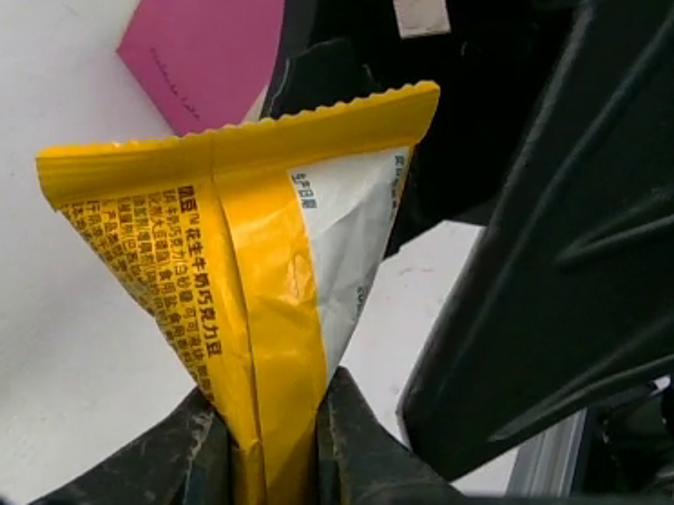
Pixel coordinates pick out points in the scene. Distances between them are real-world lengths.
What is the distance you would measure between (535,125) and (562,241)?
0.057ft

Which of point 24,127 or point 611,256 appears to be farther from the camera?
point 24,127

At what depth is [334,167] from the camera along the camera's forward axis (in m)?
0.121

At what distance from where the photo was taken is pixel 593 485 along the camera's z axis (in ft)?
1.749

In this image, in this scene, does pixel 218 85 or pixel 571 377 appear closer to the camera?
pixel 571 377

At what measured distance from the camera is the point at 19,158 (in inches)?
15.53

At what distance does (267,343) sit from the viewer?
111mm

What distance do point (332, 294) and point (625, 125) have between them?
51mm

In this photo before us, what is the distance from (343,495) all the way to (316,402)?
1.57 inches

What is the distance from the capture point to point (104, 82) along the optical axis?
46.0 centimetres

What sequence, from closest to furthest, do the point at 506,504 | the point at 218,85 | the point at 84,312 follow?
1. the point at 506,504
2. the point at 84,312
3. the point at 218,85

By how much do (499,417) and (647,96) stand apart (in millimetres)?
50

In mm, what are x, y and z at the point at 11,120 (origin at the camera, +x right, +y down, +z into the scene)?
(-186, -76, 404)

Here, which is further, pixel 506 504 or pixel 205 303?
pixel 205 303

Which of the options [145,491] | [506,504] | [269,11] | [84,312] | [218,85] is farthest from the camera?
[218,85]

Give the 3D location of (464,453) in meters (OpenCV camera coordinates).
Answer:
(0.018, 0.029, 0.100)

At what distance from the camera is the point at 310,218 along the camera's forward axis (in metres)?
0.117

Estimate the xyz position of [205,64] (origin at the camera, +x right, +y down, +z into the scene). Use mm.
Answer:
(-79, -113, 434)

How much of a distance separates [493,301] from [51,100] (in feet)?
1.295

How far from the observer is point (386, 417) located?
1.487 feet

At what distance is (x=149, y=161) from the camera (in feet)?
0.359

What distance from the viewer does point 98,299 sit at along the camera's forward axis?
14.87 inches

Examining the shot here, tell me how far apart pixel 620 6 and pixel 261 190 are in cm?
5.8
